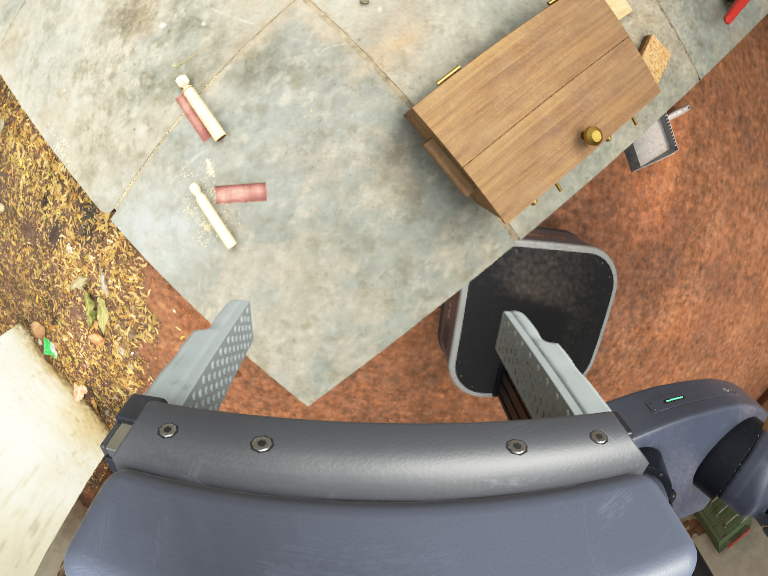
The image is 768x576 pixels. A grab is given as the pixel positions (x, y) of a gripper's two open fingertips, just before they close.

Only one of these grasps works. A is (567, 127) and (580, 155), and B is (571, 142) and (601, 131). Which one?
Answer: B

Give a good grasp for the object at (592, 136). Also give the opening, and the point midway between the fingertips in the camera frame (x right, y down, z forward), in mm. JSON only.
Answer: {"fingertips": [[585, 119], [586, 151]], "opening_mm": 47, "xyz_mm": [288, -217, 452]}

